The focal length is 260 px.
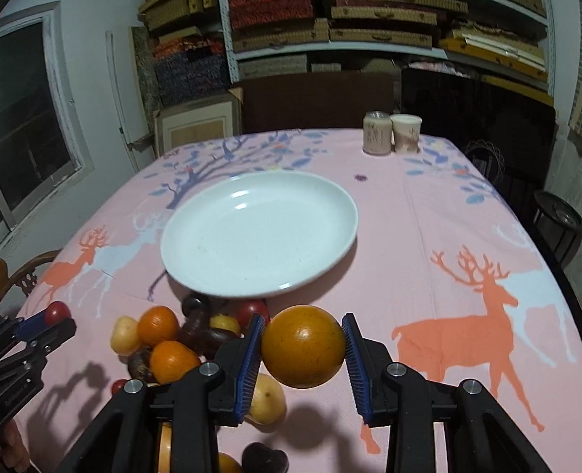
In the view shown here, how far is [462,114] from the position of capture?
0.995 metres

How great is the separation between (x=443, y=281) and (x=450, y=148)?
0.458 m

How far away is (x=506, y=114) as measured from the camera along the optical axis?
89.5cm

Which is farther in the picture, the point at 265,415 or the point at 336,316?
the point at 336,316

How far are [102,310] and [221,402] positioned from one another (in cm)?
31.6

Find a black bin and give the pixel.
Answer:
(557,229)

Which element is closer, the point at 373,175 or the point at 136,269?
the point at 136,269

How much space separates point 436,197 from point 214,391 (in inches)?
16.66

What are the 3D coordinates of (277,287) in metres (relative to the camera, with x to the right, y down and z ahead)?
(-0.013, 0.046, 0.233)

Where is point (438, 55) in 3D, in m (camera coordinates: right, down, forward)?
(0.742, -0.970, 0.944)

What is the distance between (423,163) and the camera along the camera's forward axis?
48.6 centimetres

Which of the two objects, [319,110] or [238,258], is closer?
[238,258]

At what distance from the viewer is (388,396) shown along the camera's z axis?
0.060 metres

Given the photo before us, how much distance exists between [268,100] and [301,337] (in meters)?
1.446

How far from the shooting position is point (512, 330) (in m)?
0.178

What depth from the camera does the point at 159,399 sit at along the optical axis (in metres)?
0.061

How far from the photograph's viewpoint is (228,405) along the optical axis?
2.33 inches

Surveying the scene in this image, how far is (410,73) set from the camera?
0.970 meters
